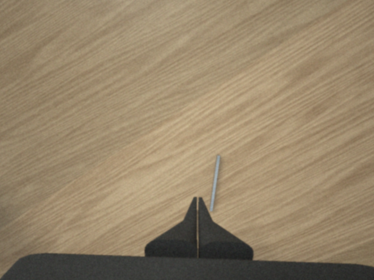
(1) What's farther from the viewpoint: the surface at (62, 177) or the surface at (284, 33)?
[A] the surface at (284, 33)
[B] the surface at (62, 177)
Solution: [B]
(2) Depth order question: does the surface at (55, 116) come after the surface at (366, 72) going away from the camera?
[A] No
[B] Yes
Solution: [B]
(3) Tell me how far into the scene the surface at (335, 193) sits, measured from the camera.
[A] 14.1 cm
[B] 20.2 cm
Solution: [B]
(4) Find the distance between the surface at (138, 18) and the camera.
[A] 8.9 cm
[B] 12.7 cm
[C] 6.2 cm
[D] 18.2 cm
Solution: [D]
(5) what is distance of the surface at (316, 153) to the camera
[A] 72.0 cm
[B] 138.8 cm
[C] 19.4 cm
[D] 37.4 cm
Solution: [C]
(6) Find the distance between the surface at (55, 116) and the surface at (138, 18).
[A] 14.0 cm
[B] 9.4 cm
Solution: [A]
